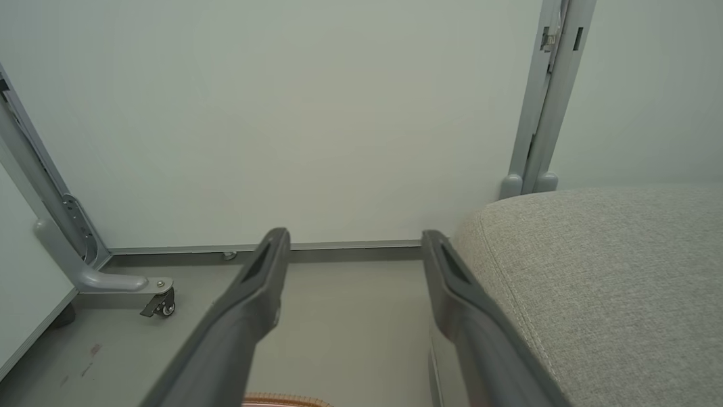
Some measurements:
Could you check which is nearer to the camera, the surface at <39, 352> or the seat at <620, 286>?
the seat at <620, 286>
Identify whichever of the surface at <543, 195> and the surface at <678, 76> lies farther from the camera.
the surface at <678, 76>
What distance is the surface at <540, 151> from the camera at (centimeters)?
about 66.2 centimeters
Compute the depth of the surface at <262, 354> in camera coordinates. In centimeters, please.
about 61.5 centimeters
How far is the surface at <262, 354> away from the seat at <620, 286> (centimeters)?
about 57.2 centimeters
How far back from the lens is the surface at <208, 198> (centimeters)?
about 71.3 centimeters
Can you measure the surface at <540, 151> to the surface at <208, 198> (centimeters)?
about 69.4 centimeters
For the log: distance between the surface at <678, 76> and the surface at <543, 195> (centimeters)?
about 42.3 centimeters
